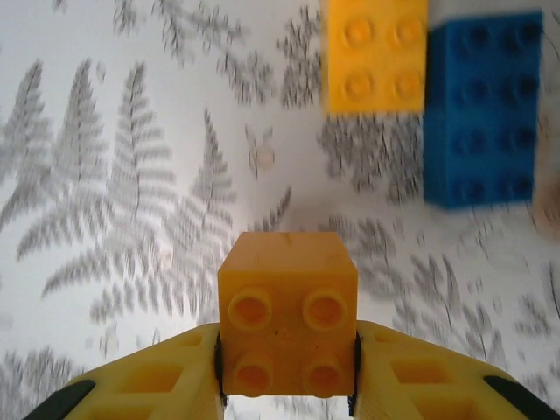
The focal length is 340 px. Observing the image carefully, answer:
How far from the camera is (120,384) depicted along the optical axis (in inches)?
2.54

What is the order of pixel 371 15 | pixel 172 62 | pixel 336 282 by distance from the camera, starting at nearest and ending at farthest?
pixel 336 282 → pixel 371 15 → pixel 172 62

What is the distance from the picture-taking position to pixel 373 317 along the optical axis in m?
0.148

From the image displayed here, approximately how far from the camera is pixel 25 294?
14.2cm

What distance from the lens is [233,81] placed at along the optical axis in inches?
5.00

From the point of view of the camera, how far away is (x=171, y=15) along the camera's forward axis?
12.2 centimetres

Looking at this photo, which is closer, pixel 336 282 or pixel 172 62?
pixel 336 282

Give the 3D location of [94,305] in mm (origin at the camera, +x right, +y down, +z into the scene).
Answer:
(-80, 41, 144)

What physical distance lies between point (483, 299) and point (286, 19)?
0.461ft

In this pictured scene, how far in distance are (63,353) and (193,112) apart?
119 mm

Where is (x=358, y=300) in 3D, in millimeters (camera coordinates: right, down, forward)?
(32, 39, 146)

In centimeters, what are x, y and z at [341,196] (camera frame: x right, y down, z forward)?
(2.4, -0.5, 13.7)

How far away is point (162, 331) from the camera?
147mm

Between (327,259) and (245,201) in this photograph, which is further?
(245,201)

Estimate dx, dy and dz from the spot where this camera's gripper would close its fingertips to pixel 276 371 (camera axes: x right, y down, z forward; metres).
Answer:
(-0.003, 0.003, -0.012)

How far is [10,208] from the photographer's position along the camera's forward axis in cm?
13.5

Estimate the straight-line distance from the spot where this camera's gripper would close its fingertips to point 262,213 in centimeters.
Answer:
5.7

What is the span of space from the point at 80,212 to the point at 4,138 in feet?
0.126

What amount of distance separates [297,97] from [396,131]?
4.1cm

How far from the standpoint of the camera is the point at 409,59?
0.355ft

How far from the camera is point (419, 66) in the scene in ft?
0.357

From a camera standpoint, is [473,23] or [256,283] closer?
[256,283]

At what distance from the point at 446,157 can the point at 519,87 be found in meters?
0.032

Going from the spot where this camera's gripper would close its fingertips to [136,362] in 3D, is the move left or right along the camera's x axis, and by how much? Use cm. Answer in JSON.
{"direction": "left", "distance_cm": 3.2}

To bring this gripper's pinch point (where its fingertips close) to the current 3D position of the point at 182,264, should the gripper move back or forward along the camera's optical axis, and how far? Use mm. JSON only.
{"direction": "forward", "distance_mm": 48}

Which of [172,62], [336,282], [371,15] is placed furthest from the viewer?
[172,62]

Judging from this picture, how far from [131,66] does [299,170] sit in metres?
0.073
